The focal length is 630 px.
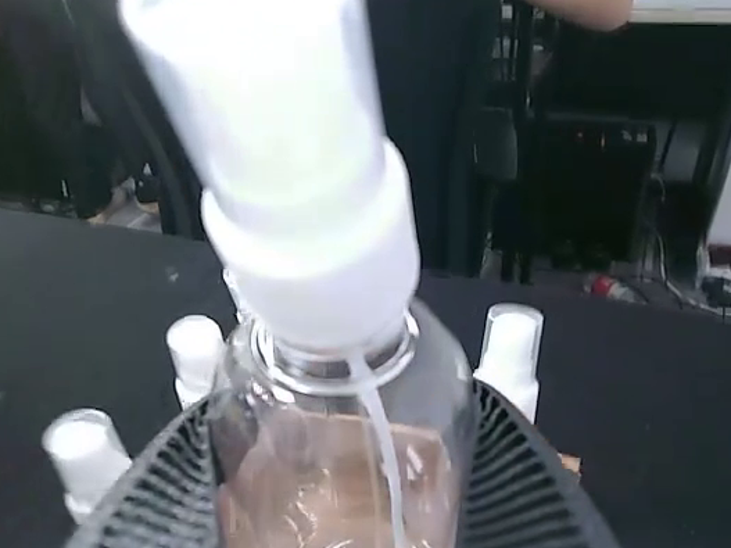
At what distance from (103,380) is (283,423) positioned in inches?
12.44

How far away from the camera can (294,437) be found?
0.099 metres

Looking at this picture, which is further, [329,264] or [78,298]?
[78,298]

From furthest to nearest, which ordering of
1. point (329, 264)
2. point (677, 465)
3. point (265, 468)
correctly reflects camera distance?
point (677, 465) → point (265, 468) → point (329, 264)

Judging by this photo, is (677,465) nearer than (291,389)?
No

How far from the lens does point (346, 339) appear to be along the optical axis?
0.275 ft

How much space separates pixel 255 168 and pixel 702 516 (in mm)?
304

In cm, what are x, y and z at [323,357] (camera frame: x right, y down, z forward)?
(-0.6, 1.2, 8.8)

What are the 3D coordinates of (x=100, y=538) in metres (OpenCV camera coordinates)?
(-0.034, 0.034, 0.081)

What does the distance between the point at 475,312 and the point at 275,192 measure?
35.7 cm

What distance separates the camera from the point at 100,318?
1.399 feet

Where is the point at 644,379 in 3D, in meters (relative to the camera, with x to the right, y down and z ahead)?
(0.158, 0.060, 0.354)

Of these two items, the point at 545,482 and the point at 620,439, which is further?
the point at 620,439

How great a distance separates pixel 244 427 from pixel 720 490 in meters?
0.282

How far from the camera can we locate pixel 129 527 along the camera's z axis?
0.274ft

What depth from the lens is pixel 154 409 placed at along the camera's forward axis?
35.4cm

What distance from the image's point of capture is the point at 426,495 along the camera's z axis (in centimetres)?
10.6

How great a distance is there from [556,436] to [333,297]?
28.3 centimetres

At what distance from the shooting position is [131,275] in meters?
0.464

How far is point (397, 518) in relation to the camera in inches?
4.22

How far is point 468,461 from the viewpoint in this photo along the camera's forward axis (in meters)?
0.100

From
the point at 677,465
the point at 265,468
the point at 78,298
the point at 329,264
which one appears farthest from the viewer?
the point at 78,298

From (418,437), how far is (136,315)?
0.363 metres
